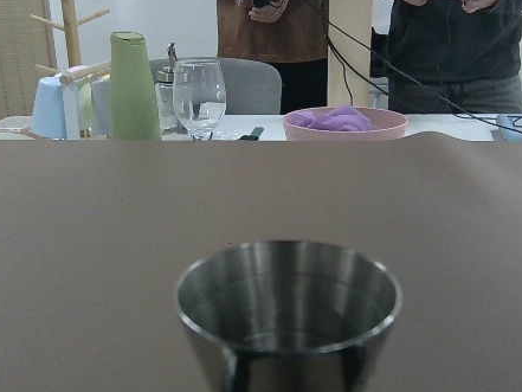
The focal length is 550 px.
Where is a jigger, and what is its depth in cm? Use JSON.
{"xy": [287, 319], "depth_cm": 13.9}
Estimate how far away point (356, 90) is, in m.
1.269
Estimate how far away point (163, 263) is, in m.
0.385
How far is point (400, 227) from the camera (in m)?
0.438
